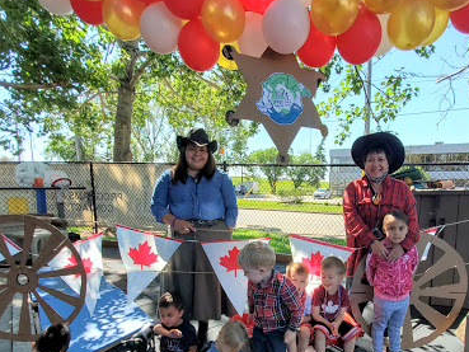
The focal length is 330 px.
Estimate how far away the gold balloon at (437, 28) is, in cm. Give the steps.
Edge pixels: (437, 8), (424, 46)
Actual span ~ 34.6 cm
Span in the image = sqrt((437 - 424)**2 + (46 - 8)**2) = 40 px
Distance from the camera = focal length * actual span / span in the image = 330 * 34.6 / 40 = 285.4 cm
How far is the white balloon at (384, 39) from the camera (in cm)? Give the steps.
Edge pixels: (386, 14), (382, 55)
Actual span ~ 38.7 cm
Span in the image = sqrt((386 - 382)**2 + (55 - 14)**2) = 41 px
Distance from the camera = focal length * actual span / span in the image = 330 * 38.7 / 41 = 311.5 cm
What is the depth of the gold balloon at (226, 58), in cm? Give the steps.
Edge pixels: (227, 44), (227, 69)
Actual span ~ 25.7 cm
Span in the image = 69 - 44 = 25 px
Distance from the camera = focal length * actual span / span in the image = 330 * 25.7 / 25 = 339.2 cm
